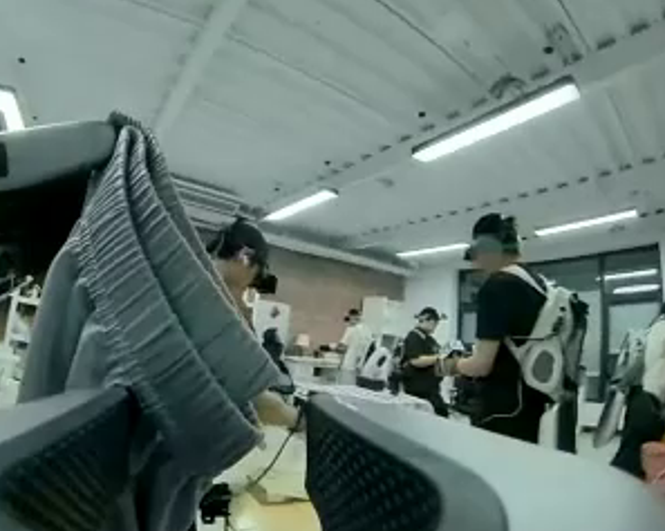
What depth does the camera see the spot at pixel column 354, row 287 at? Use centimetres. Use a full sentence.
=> Relative to the camera, the spot at pixel column 354, row 287 sits at a depth of 544.6 cm.
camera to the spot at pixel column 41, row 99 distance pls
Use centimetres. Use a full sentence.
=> The camera is separated from the spot at pixel column 41, row 99 by 207.9 cm.
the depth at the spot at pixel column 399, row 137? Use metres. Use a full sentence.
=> In this image, the depth of the spot at pixel column 399, row 137 is roughly 2.954 m.
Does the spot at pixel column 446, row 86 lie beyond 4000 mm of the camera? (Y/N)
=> N
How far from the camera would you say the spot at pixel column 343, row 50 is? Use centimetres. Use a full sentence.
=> Along the camera's viewing axis, the spot at pixel column 343, row 50 is 195.7 cm out.
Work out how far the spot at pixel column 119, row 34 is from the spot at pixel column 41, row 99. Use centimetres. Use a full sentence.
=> The estimated distance from the spot at pixel column 41, row 99 to the spot at pixel column 119, row 34 is 135.0 cm.
